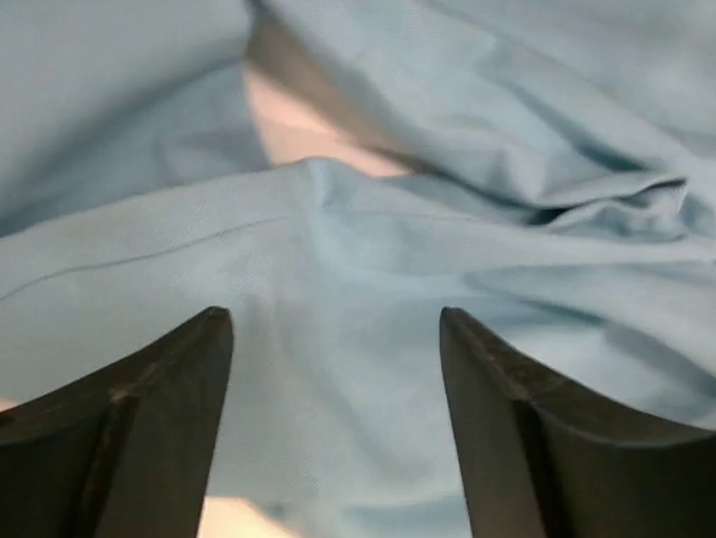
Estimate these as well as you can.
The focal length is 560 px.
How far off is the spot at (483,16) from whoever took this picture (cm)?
It's 27.6 centimetres away.

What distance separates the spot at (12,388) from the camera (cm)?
That's 24.6 centimetres.

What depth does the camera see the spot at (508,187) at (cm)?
Roughly 28.7 centimetres from the viewpoint.

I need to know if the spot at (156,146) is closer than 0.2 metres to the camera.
no

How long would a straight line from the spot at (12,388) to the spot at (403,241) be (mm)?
Estimated: 194 millimetres.

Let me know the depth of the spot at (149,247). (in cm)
24.8 centimetres or so.

